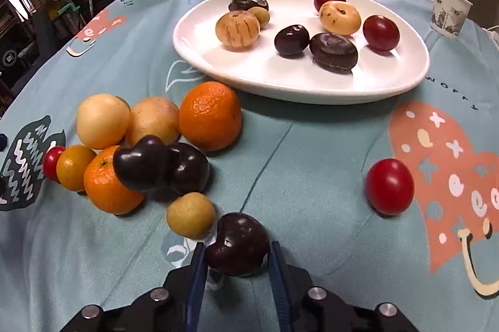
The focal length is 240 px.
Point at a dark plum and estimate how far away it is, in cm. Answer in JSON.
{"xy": [238, 243], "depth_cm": 11.3}
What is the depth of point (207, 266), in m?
0.119
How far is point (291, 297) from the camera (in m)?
0.076
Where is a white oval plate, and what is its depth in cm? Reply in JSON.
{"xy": [397, 78], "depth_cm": 15.4}
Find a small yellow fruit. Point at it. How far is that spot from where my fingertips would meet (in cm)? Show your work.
Where the fingertips would meet: pixel (241, 254), depth ≈ 12.9 cm
Small yellow fruit: pixel (190, 215), depth ≈ 12.3 cm
Forward = object depth - fingertip depth = 12.3 - 12.9 = -0.6 cm
Right of the fingertips ≈ -2.7 cm
Down from the fingertips ≈ -2.3 cm
Distance = √(forward² + right² + down²) = √((-0.6)² + (-2.7)² + (-2.3)²) = 3.6 cm
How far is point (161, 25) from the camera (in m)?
0.269
